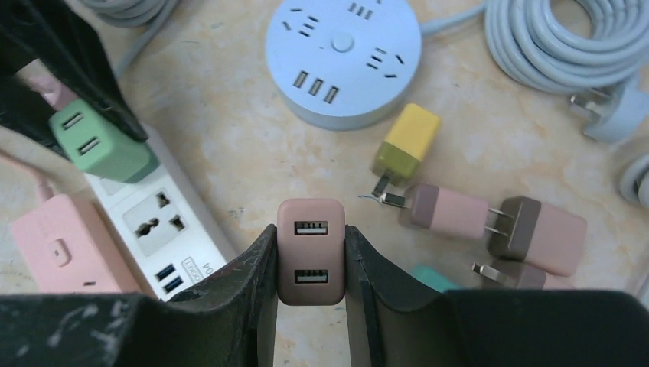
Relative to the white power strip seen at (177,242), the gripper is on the right.
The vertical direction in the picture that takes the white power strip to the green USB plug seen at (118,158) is up.
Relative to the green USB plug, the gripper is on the right.
